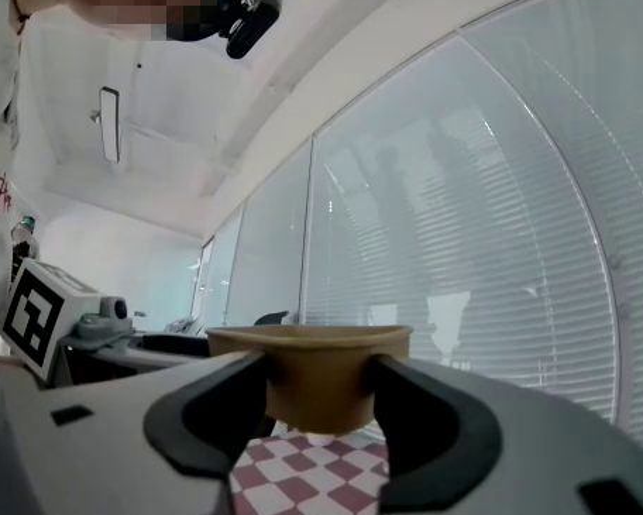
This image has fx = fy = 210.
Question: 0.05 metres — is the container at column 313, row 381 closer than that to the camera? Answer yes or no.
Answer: no

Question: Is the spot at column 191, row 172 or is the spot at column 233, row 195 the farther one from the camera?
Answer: That would be the spot at column 191, row 172.

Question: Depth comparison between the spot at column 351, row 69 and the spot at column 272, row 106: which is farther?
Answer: It would be the spot at column 272, row 106.

